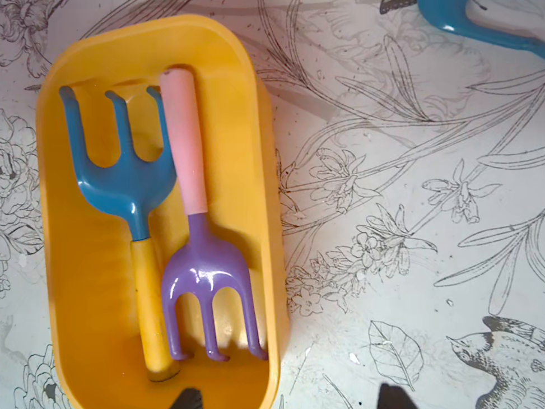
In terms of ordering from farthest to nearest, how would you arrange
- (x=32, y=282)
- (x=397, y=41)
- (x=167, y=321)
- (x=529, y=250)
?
1. (x=32, y=282)
2. (x=167, y=321)
3. (x=397, y=41)
4. (x=529, y=250)

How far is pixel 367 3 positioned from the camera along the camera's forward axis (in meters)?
0.26

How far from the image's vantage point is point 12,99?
1.195 ft

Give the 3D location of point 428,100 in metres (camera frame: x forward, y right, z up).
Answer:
(0.247, 0.106, 0.066)

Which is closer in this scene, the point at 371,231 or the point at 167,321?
the point at 371,231

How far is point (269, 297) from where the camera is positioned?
21.8 cm

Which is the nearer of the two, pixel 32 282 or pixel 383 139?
pixel 383 139

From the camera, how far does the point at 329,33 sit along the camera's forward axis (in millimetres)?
267

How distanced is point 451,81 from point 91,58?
244 millimetres

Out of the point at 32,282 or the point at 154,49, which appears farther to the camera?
the point at 32,282

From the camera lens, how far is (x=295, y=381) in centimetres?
28.5

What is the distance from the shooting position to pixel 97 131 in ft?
0.97

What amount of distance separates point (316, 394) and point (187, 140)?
199mm

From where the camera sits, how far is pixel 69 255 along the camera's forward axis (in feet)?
0.92

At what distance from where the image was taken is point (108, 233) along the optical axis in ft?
1.02

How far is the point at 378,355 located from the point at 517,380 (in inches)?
3.41

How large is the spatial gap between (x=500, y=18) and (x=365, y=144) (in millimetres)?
112

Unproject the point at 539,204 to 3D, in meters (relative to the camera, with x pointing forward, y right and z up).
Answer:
(0.228, 0.168, 0.000)

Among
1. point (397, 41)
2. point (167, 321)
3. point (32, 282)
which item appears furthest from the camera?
point (32, 282)

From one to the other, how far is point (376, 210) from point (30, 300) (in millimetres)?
325

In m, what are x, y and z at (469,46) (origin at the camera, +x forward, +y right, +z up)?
(0.238, 0.129, 0.096)

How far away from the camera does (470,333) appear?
244 millimetres

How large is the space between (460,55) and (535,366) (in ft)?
0.63
